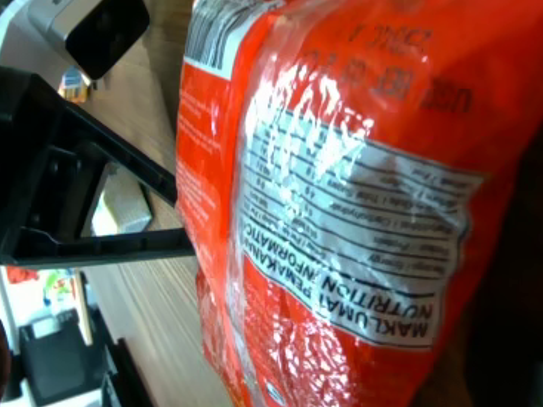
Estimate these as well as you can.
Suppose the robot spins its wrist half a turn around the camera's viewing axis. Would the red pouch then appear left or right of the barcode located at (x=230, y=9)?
left

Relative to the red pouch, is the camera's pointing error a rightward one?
no

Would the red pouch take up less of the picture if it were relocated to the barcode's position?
yes

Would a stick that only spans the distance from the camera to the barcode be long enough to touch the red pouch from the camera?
yes

